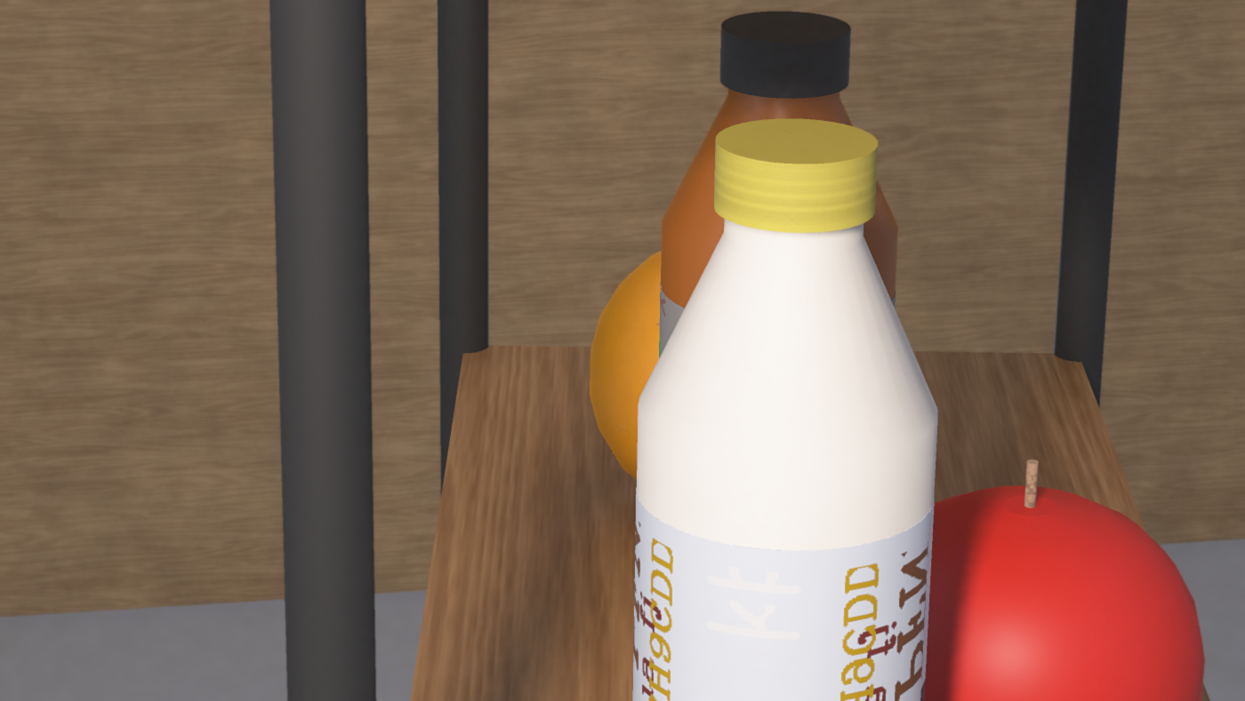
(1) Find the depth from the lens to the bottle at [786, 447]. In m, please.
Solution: 0.58 m
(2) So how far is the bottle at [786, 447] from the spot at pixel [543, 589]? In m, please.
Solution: 0.25 m
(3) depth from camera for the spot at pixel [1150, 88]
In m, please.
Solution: 3.53 m
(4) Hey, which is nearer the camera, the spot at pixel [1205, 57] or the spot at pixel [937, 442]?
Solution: The spot at pixel [937, 442]
